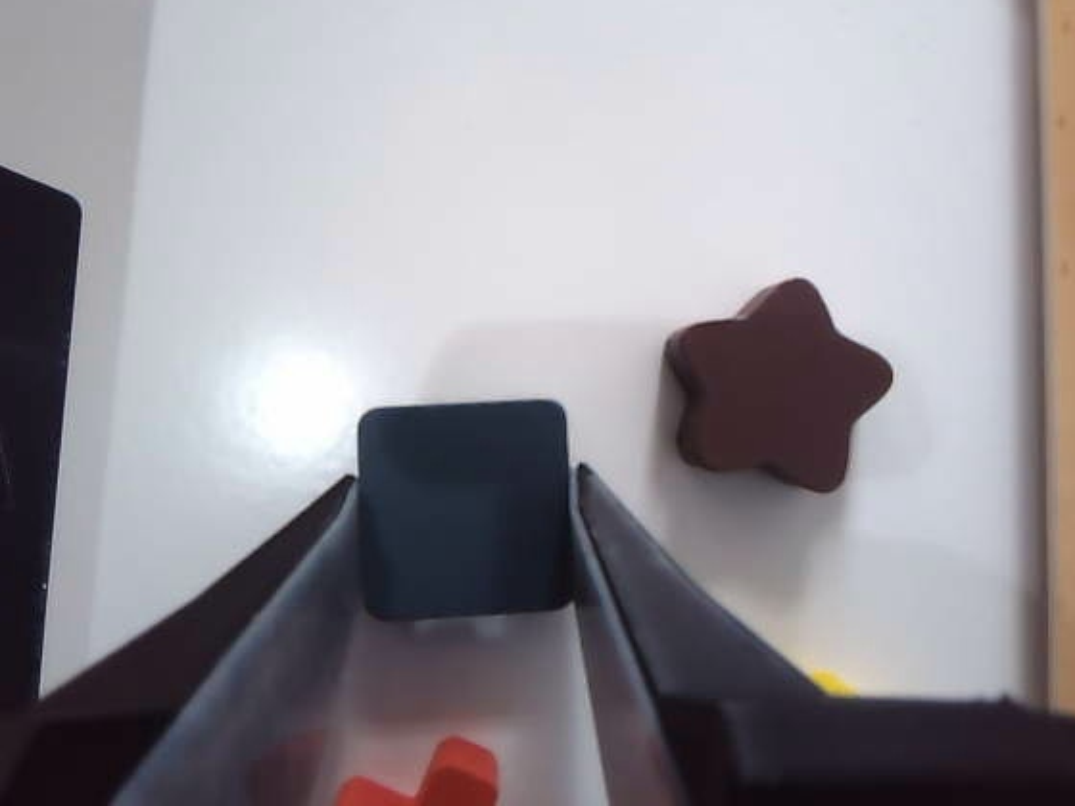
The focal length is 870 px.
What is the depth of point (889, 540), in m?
0.142
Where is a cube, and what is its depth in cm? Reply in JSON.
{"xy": [465, 505], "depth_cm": 12.8}
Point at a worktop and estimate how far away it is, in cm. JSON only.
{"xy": [471, 133], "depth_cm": 14.6}
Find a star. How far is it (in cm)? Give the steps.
Position in the image: (778, 384)
Edges: (666, 356), (878, 398)
Size in pixels = √((878 - 666)² + (398 - 356)²) = 216 px
Actual size ≈ 3.2 cm
Depth = focal length · actual size / size in pixels = 870 · 3.2 / 216 = 12.9 cm
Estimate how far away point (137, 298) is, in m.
0.147
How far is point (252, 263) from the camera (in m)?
0.146
